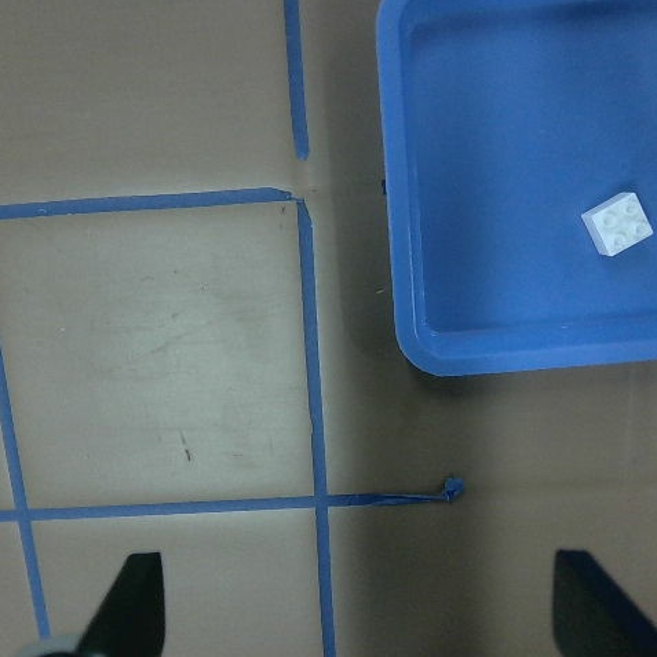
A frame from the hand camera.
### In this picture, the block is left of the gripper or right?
Right

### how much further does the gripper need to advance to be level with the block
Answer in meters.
0.29 metres

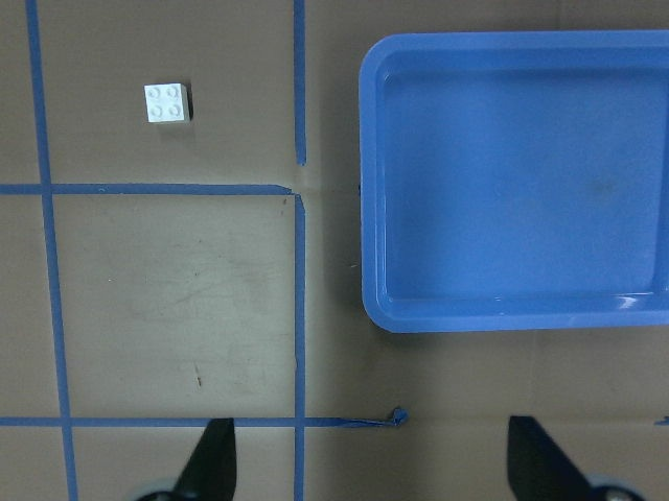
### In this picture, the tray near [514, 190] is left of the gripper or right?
Right

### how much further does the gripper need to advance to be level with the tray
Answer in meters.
0.32 metres

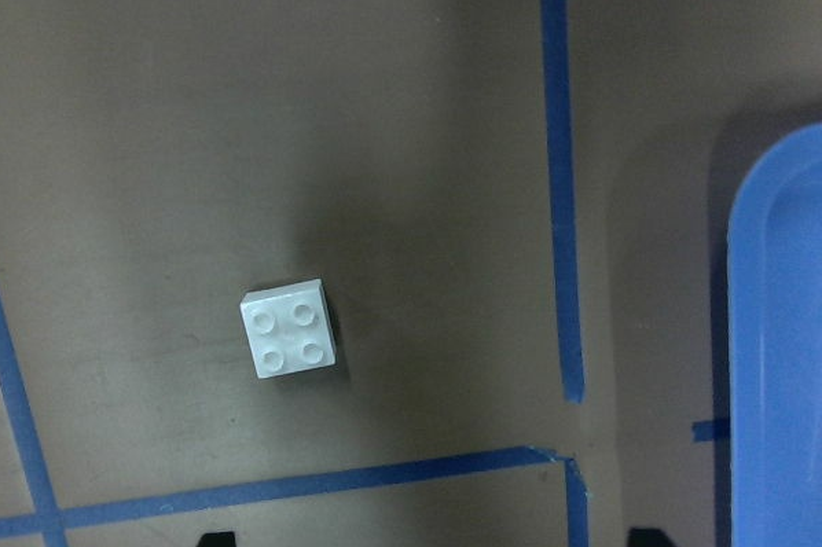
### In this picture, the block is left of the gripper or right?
Left

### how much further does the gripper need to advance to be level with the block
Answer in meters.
0.09 metres

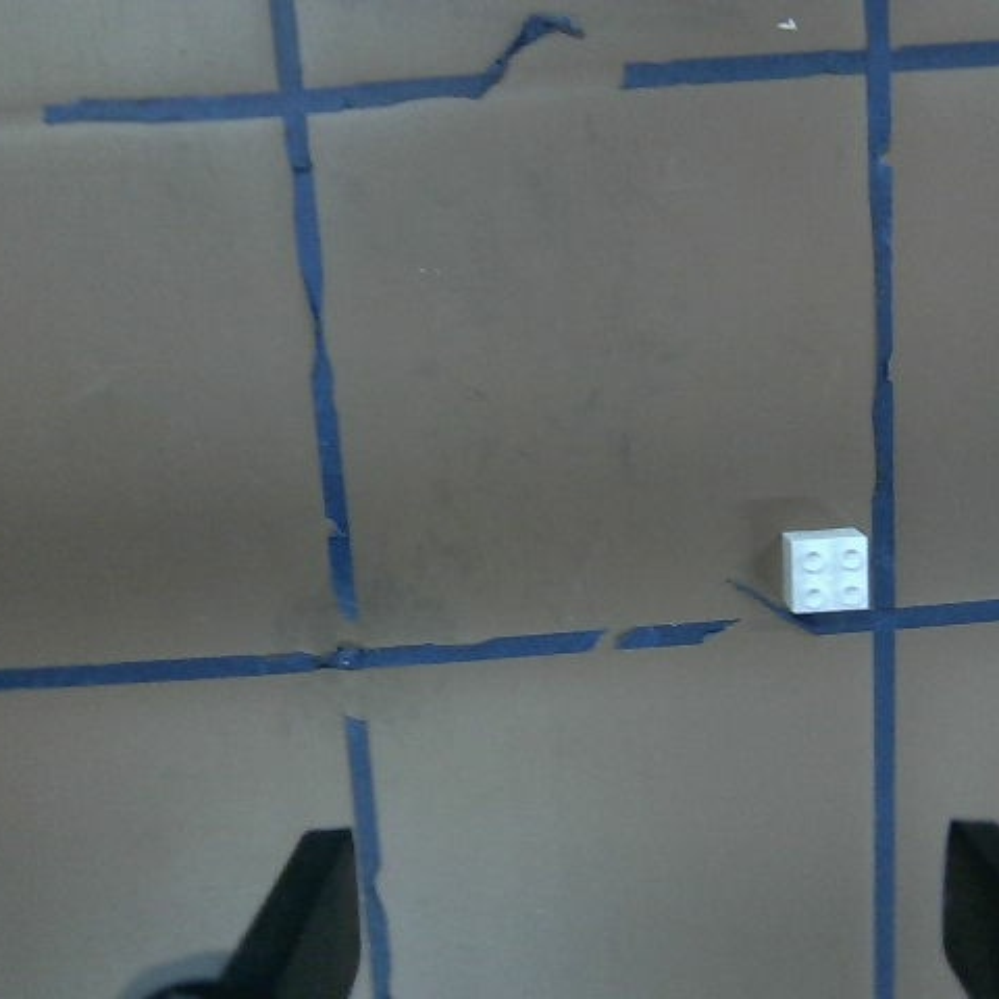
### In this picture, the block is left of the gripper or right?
Right

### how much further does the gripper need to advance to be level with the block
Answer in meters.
0.25 metres

